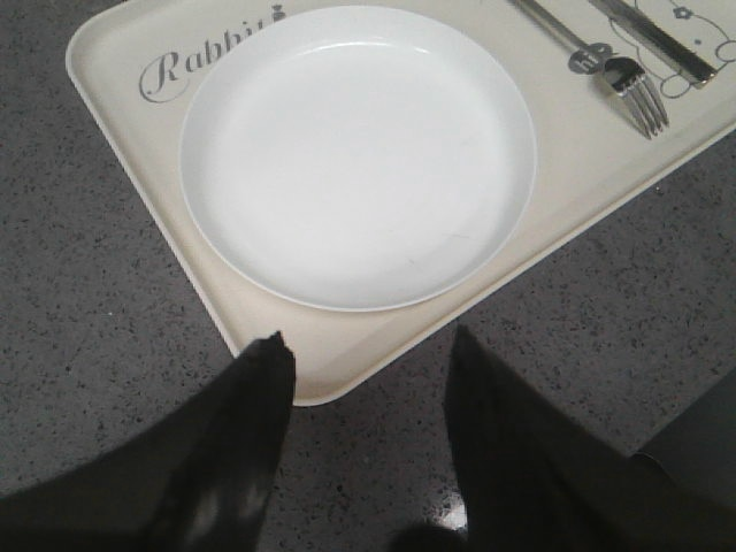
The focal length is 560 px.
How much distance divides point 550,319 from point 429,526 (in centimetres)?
11.1

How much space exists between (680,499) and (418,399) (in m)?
0.198

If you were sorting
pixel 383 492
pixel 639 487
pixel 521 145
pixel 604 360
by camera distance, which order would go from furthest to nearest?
pixel 521 145
pixel 604 360
pixel 383 492
pixel 639 487

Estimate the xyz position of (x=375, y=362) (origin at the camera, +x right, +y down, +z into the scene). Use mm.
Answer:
(3, 53, 267)

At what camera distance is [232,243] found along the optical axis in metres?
0.287

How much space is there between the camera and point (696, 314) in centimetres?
27.9

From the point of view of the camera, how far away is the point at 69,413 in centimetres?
25.9

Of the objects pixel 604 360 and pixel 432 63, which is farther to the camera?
pixel 432 63

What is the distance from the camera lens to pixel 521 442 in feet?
0.276

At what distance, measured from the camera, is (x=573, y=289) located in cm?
28.4

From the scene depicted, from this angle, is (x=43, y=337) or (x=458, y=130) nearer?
(x=43, y=337)

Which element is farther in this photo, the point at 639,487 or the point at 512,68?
the point at 512,68

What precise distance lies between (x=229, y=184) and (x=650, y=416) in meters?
0.236

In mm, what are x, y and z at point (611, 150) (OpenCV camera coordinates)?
(135, -56, 315)

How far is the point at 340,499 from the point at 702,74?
30.9 centimetres

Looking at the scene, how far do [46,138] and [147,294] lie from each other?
116mm

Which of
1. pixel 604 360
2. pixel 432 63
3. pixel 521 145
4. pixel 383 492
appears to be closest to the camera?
pixel 383 492

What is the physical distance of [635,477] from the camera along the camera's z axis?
7.3 centimetres

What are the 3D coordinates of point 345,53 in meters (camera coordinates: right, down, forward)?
(-0.014, -0.118, 0.339)

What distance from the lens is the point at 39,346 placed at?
27.1 cm

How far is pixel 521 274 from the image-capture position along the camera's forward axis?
0.288 metres

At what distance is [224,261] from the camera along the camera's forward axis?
0.272 meters

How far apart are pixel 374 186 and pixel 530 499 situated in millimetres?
235
